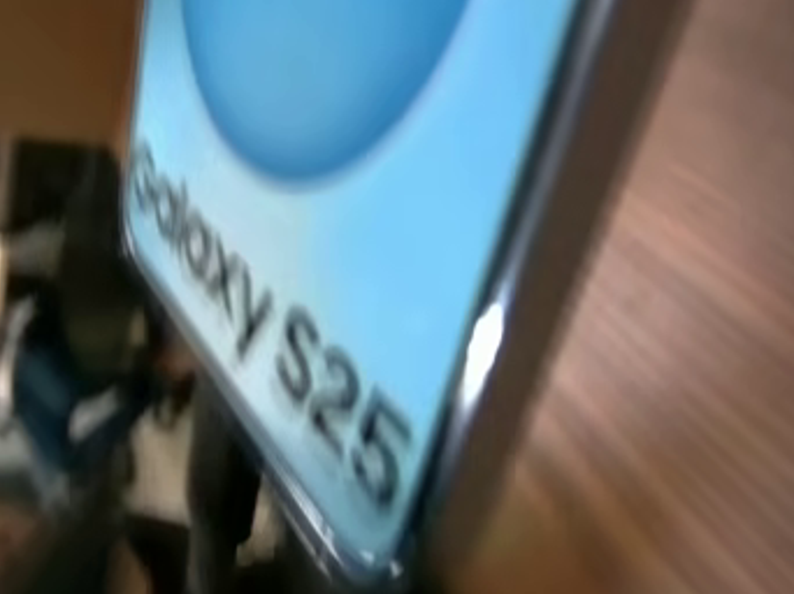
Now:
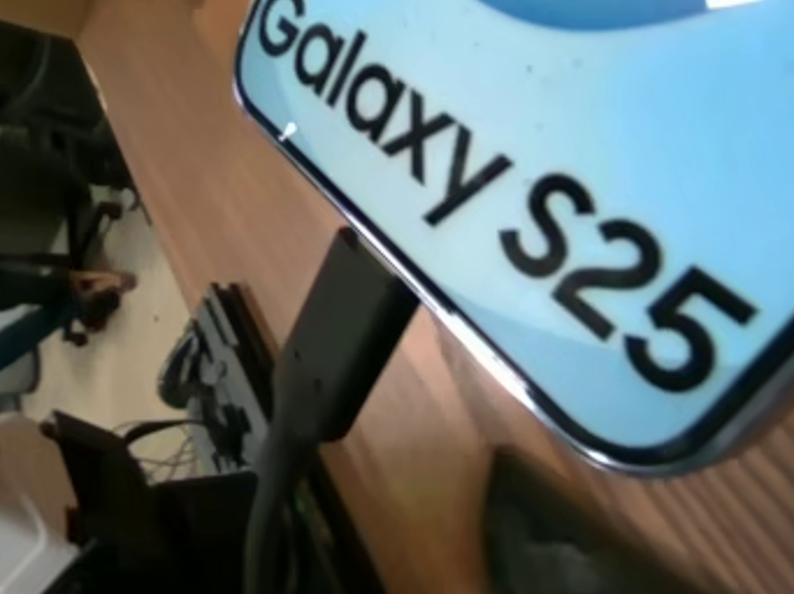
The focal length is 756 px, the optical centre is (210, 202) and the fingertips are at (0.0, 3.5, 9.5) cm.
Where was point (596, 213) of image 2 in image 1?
[320, 343]
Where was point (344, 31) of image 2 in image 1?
[177, 190]
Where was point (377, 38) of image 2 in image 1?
[193, 195]
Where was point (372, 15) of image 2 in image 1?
[190, 175]
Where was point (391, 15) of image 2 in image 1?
[200, 175]
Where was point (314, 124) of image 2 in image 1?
[171, 267]
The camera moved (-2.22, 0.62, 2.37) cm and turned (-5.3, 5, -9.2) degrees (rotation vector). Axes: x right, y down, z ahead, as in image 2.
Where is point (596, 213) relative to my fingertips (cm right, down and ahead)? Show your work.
Match in image 1: (320, 343)
Lens distortion: small
Corrected for the turn = (320, 343) rotated by (5.3, -5, 9.2) degrees = (235, 281)
Parallax in x = 235 - 596 = -361 px
Pixels from centre = 235 - 210 = 25 px
Depth = (focal length × move right - pixels from centre × move ahead) / parallax = (756 × (-2.22) - 25 × 2.37) / (-361) = (-1678.32 - 59.25) / (-361) = -1737.57 / (-361) = 4.8 cm
Right of the camera = (x - centre x) × depth / focal length = (596 - 210) × 4.8 / 756 = 2.5 cm
Down from the camera = (y - centre y) × depth / focal length = (213 - 202) × 4.8 / 756 = 0.1 cm
From the fingertips = (right, down, depth) - fingertips = (2.5, 0.1, 4.8) - (0.0, 3.5, 9.5) = (2.5, -3.4, -4.7) cm
Would closing now pinch that exact spot? no
